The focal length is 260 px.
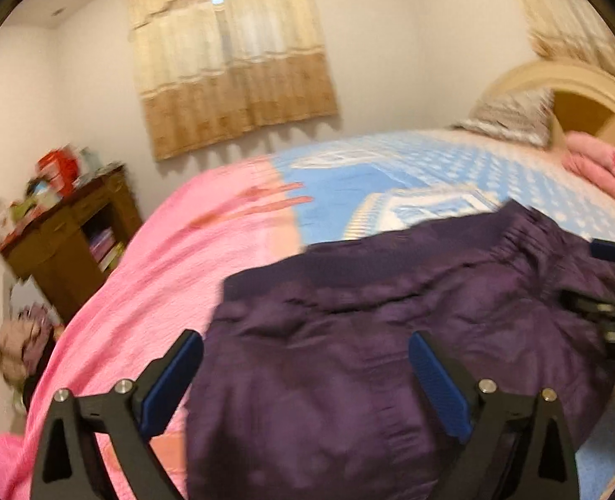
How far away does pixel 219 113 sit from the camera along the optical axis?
1.640m

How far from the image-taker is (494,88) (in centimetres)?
111.3

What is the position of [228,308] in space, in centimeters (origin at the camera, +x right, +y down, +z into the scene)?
(-6.9, 5.1, 21.5)

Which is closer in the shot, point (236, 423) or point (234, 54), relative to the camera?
point (236, 423)

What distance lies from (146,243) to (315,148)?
807mm

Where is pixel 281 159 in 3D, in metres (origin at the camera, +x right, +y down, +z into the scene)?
(-0.099, -0.350, 0.960)

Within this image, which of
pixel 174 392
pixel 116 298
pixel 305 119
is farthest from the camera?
pixel 305 119

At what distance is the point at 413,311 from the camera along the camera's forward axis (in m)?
0.201

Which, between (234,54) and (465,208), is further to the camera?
(234,54)

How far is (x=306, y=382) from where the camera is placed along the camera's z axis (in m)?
0.156

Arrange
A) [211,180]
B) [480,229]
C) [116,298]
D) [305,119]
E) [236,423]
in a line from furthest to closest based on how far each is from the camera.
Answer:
[305,119], [211,180], [116,298], [480,229], [236,423]

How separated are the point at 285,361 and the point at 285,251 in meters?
0.208

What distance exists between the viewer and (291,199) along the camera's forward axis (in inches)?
21.54

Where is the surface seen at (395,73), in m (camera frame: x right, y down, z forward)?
(0.745, -1.511, 1.731)

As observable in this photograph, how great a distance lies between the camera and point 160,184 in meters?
1.812

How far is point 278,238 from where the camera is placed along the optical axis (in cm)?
40.3

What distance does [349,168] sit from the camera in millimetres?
688

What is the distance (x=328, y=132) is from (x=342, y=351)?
202.4 centimetres

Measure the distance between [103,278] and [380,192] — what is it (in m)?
1.517

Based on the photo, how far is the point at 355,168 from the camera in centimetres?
67.8

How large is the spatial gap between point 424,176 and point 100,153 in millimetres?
2307

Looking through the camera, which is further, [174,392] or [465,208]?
[465,208]

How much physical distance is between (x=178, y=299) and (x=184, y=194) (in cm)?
57.7
